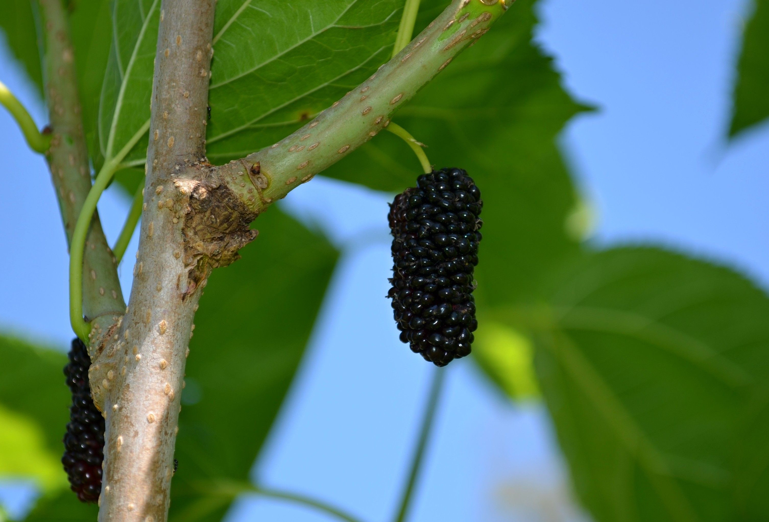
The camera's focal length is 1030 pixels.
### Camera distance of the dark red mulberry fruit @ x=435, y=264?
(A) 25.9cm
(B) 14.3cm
B

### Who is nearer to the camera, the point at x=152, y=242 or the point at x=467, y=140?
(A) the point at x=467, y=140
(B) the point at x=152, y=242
B

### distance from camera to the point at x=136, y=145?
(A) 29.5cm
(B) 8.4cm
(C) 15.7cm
C

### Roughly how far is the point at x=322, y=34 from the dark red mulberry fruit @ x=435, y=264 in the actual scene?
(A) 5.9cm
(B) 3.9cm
B

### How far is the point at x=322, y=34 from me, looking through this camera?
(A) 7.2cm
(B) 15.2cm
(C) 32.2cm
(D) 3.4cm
B

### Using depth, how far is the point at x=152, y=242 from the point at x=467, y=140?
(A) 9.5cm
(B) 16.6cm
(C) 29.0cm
A

